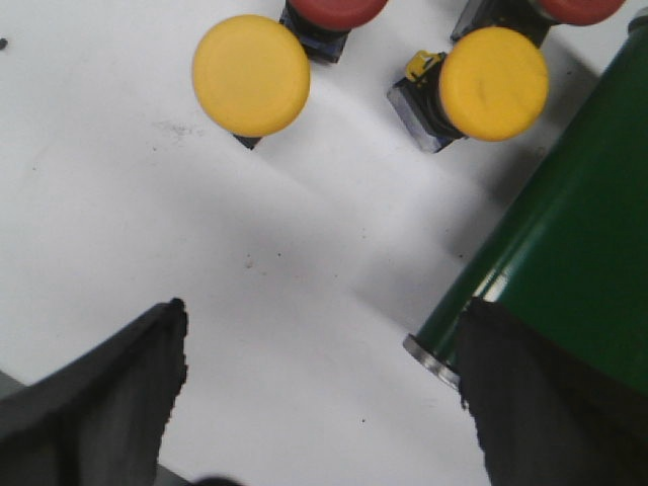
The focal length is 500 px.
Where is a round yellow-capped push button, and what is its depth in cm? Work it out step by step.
Pixel: (250, 65)
Opposite edges: (193, 76), (309, 76)
Apparent span = 309 − 193 = 116 px
Physical span ≈ 3.7 cm
Distance = focal length × physical span / apparent span = 500 × 3.7 / 116 = 15.9 cm
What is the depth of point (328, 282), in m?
0.247
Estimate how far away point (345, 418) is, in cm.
25.6
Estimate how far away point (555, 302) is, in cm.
18.6
